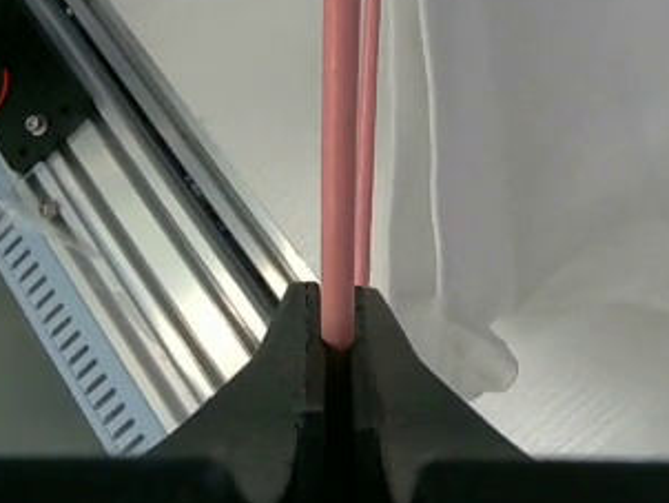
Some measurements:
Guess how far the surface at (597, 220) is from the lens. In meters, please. I'd say 0.423 meters.
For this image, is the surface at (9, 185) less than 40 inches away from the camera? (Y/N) Y
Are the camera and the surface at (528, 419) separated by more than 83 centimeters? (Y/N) N
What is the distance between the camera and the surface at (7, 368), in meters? The depth is 0.556 meters.
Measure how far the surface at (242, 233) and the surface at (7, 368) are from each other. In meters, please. 0.182 meters or so.
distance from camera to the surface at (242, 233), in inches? It's 19.8 inches away.
